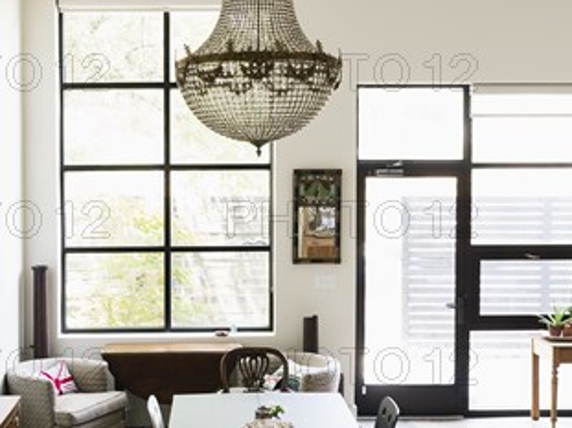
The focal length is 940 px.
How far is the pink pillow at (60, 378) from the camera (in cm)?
661.3
